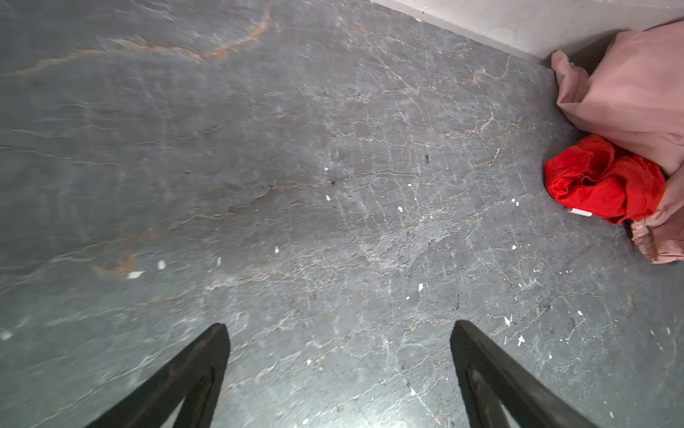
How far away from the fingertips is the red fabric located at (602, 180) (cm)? 40.8
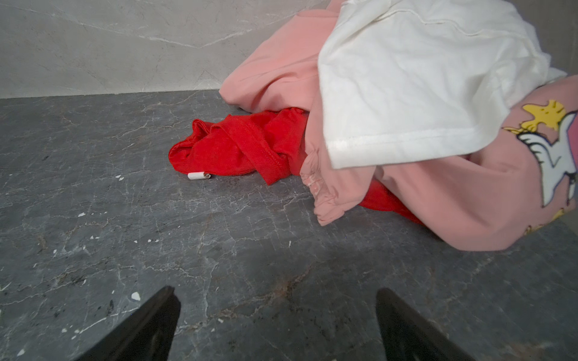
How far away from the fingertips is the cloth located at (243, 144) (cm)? 15.2
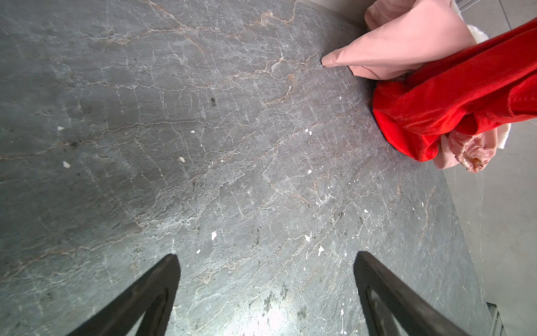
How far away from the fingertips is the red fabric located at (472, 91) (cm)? 33.7
